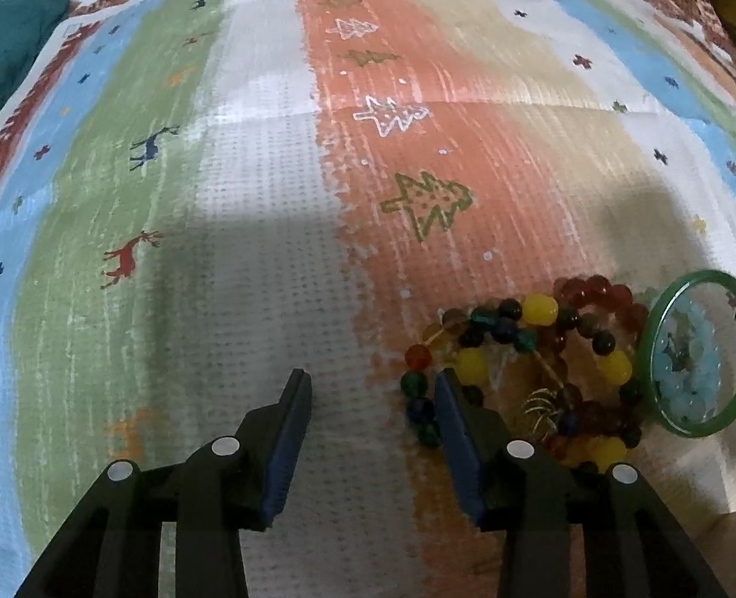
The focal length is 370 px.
The camera is separated from the spot at pixel (197, 59) by 21.7 cm.
In this image, the spot at pixel (261, 107) is behind the spot at pixel (326, 400) by roughly 6.3 cm.
In this image, the depth of the spot at pixel (563, 284) is roughly 14.3 cm.
The range from the camera to the spot at pixel (507, 260) is 14.7 cm.
